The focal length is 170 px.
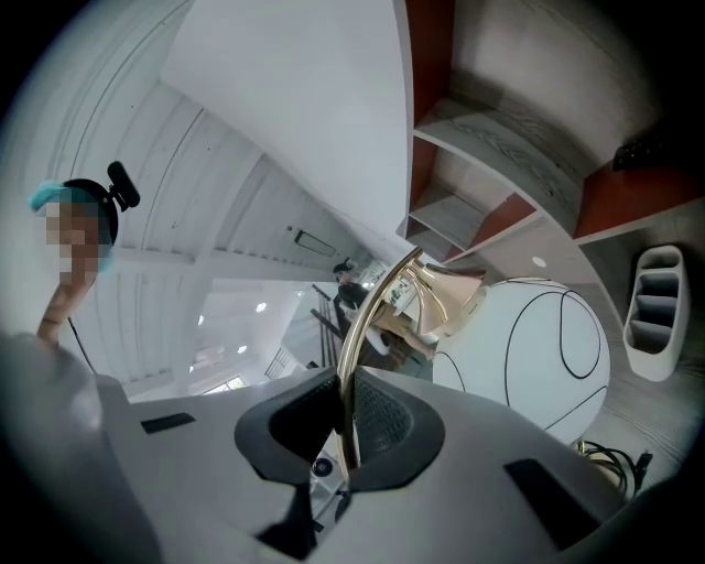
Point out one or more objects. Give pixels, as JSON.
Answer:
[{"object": "globe", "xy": [529, 345]}]

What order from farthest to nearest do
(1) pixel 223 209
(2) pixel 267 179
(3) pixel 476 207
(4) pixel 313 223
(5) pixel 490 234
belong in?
(4) pixel 313 223
(2) pixel 267 179
(1) pixel 223 209
(3) pixel 476 207
(5) pixel 490 234

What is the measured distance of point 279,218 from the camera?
213.0 cm

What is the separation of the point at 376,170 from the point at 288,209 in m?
1.881

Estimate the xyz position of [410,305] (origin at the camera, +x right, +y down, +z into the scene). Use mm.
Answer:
(486, 208, 1333)

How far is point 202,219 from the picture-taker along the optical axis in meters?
1.194

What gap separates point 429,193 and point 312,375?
22.06 inches

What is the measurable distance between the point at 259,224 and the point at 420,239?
197.6cm

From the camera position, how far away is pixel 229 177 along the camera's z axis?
3.826 ft

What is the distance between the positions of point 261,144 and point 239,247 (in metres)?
1.246

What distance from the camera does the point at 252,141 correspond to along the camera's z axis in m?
1.101

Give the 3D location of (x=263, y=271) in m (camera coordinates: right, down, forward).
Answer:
(-1.290, -0.134, 2.275)

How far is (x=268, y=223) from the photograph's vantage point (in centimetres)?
202.5

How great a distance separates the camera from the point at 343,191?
1225 millimetres

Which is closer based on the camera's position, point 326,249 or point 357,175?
point 357,175

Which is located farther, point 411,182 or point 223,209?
point 223,209

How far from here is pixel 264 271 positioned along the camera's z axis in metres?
2.299

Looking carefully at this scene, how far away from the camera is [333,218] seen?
3147 millimetres
